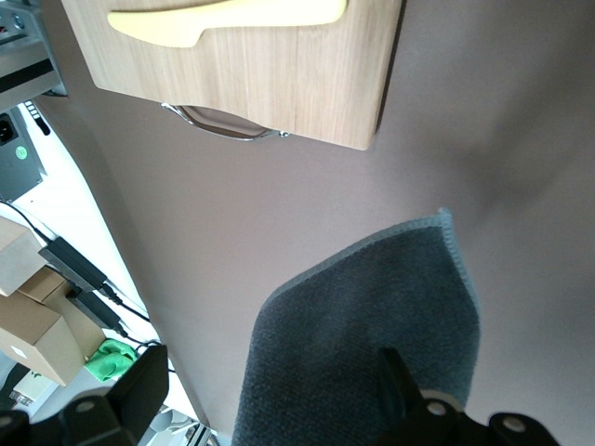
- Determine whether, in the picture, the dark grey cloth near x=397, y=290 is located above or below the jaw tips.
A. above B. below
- A
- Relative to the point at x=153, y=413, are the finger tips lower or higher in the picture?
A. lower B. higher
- B
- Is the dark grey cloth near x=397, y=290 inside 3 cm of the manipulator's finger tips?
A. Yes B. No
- B
